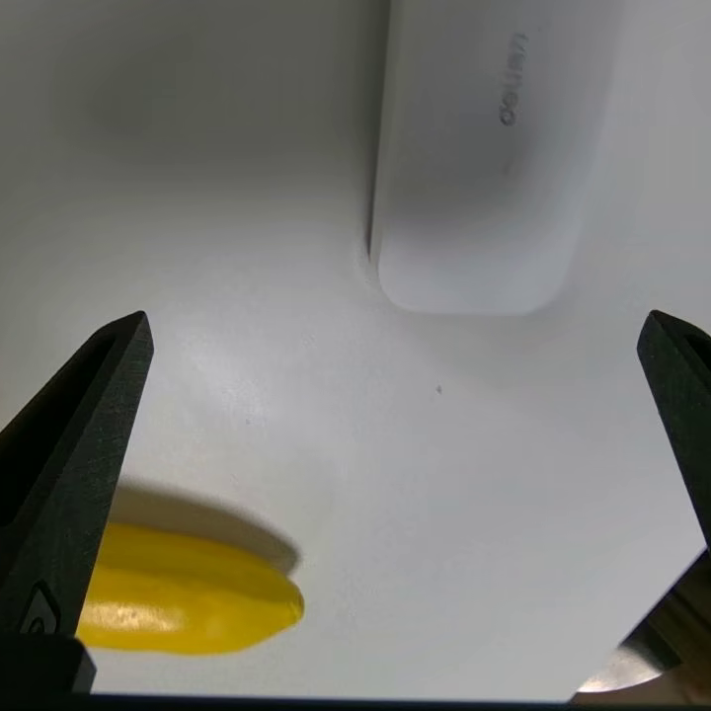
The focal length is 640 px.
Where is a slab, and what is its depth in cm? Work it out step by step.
Position in the image: (486, 159)
Endpoints: (379, 142), (592, 163)
Size in the image = √((592 − 379)² + (163 − 142)²) = 214 px
Physical size ≈ 6.4 cm
Depth = focal length × physical size ÷ size in the image = 640 × 6.4 ÷ 214 = 19.1 cm
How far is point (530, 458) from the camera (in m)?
0.253
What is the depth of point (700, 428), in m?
0.098
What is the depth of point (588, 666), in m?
0.300
